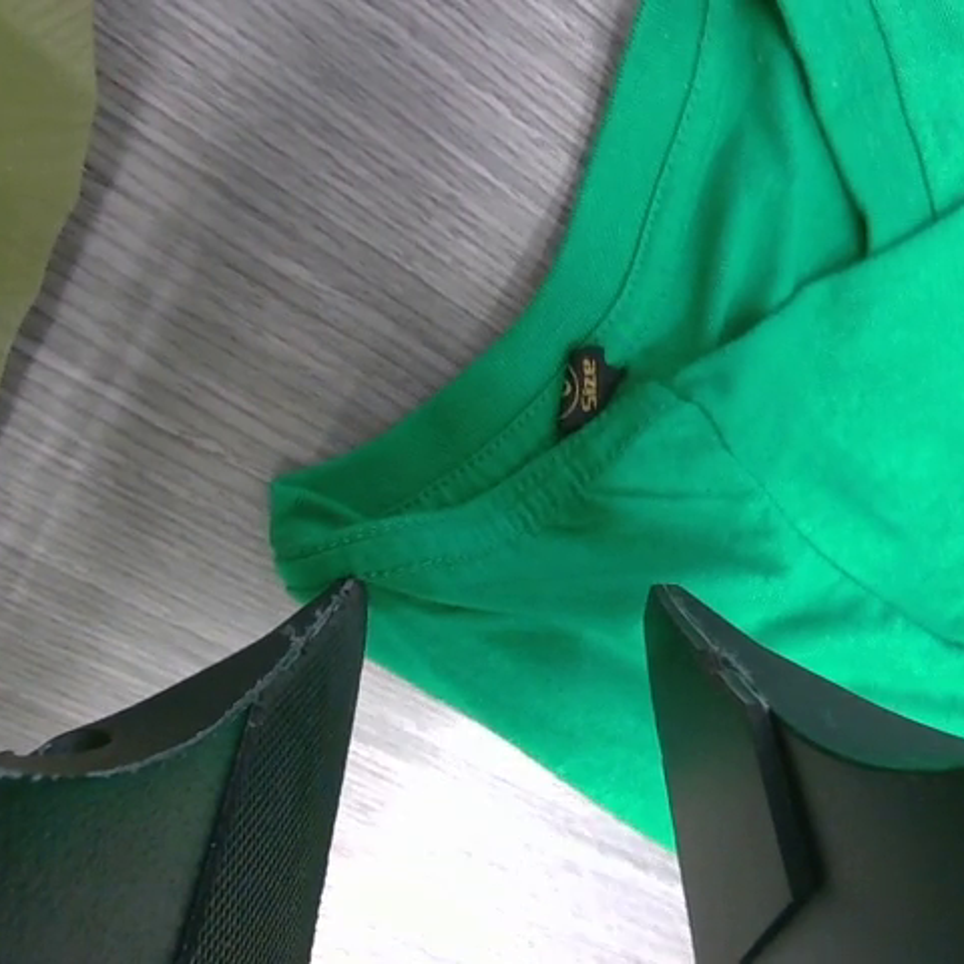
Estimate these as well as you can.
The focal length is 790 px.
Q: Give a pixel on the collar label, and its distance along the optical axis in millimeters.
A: 581,386, 158 millimetres
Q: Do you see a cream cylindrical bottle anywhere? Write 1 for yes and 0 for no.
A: 0
